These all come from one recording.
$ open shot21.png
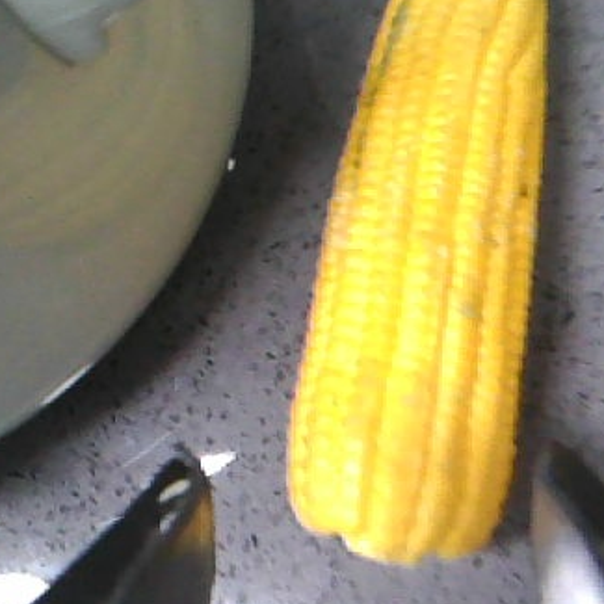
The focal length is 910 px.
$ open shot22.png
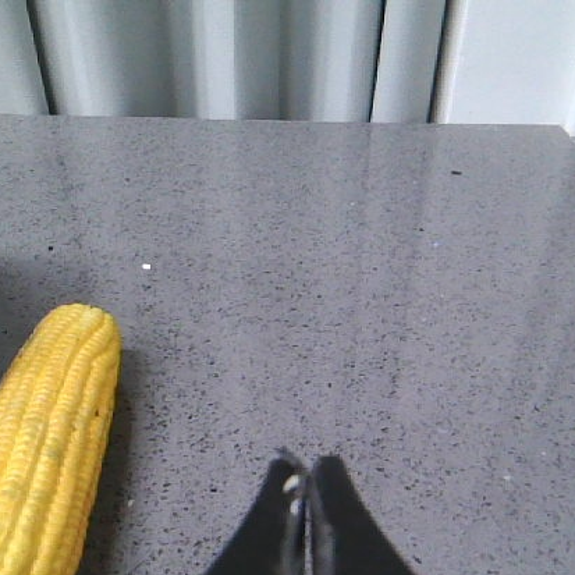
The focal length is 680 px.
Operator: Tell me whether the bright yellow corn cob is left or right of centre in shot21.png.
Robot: Right
